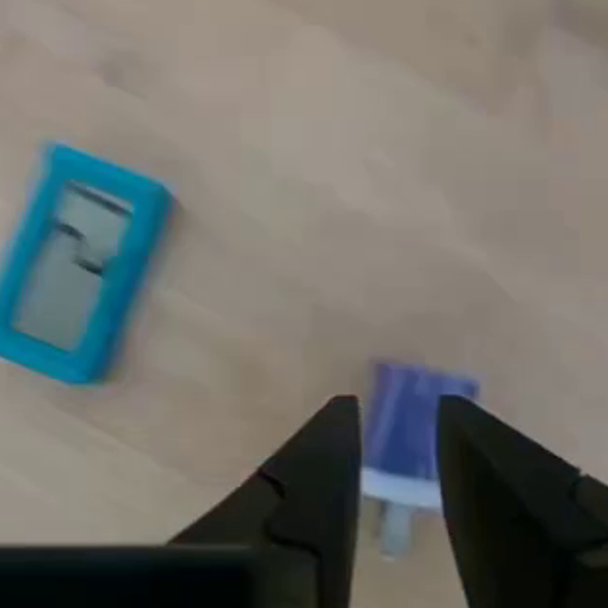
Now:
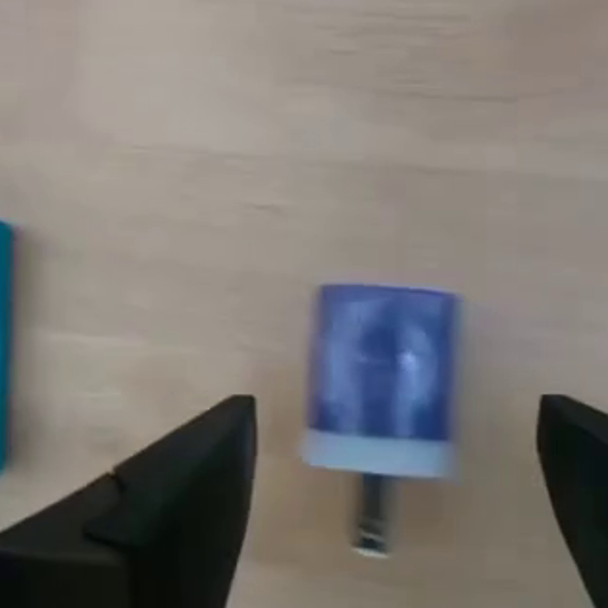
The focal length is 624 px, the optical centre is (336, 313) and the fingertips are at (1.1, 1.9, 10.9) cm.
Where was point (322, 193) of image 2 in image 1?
[405, 268]
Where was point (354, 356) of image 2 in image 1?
[397, 414]
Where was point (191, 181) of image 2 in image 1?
[317, 220]
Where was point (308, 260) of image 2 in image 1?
[375, 317]
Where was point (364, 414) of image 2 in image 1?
[394, 456]
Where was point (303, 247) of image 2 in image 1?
[376, 303]
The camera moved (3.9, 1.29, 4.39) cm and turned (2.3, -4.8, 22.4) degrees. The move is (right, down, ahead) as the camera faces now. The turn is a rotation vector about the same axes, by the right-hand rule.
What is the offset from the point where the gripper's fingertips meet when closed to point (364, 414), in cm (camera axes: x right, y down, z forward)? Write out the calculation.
Same point in image 1: (394, 456)
Lens distortion: small
Corrected for the turn = (394, 456) rotated by (-2.3, 4.8, -22.4) degrees = (503, 440)
Parallax in x = 503 - 364 = 139 px
Pixels from centre = 503 - 336 = 167 px
Depth = (focal length × move right - pixels from centre × move ahead) / parallax = (624 × 3.9 - 167 × 4.39) / 139 = (2433.6 - 733.13) / 139 = 1700.47 / 139 = 12.2 cm
Right of the camera = (x - centre x) × depth / focal length = (364 - 336) × 12.2 / 624 = 0.5 cm
Down from the camera = (y - centre y) × depth / focal length = (414 - 313) × 12.2 / 624 = 2.0 cm
From the fingertips = (right, down, depth) - fingertips = (0.5, 2.0, 12.2) - (1.1, 1.9, 10.9) = (-0.6, 0.1, 1.3) cm
If I closed now, would that point be between the fingertips? maybe
